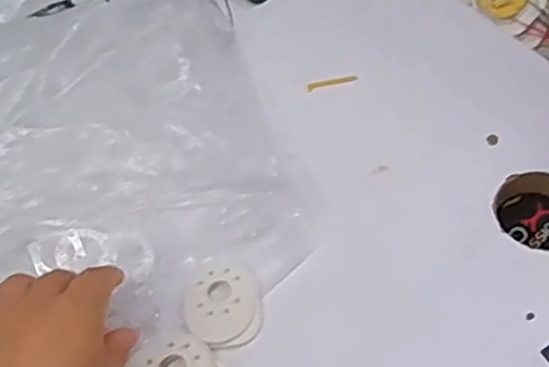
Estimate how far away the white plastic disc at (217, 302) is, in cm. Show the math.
Edge pixels: (222, 264), (222, 349)
Physical span: about 5.3 cm
Apparent span = 349 - 264 = 85 px
Focal length: about 680 px
Depth = focal length * physical span / apparent span = 680 * 5.3 / 85 = 42.4 cm
